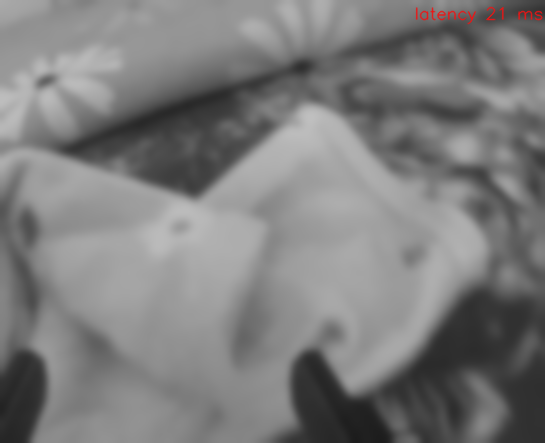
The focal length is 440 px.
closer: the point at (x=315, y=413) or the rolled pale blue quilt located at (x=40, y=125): the point at (x=315, y=413)
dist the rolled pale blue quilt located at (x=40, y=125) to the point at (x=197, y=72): 16.6 centimetres
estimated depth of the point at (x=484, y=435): 15.0 centimetres
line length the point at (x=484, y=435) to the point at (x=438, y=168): 17.7 centimetres
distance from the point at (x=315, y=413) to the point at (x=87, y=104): 38.6 centimetres
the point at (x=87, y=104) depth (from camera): 39.1 centimetres
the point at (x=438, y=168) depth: 28.0 centimetres
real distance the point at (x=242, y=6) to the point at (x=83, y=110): 22.0 centimetres
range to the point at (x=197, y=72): 40.6 centimetres
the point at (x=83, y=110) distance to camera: 39.1 centimetres
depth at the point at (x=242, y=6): 46.4 centimetres
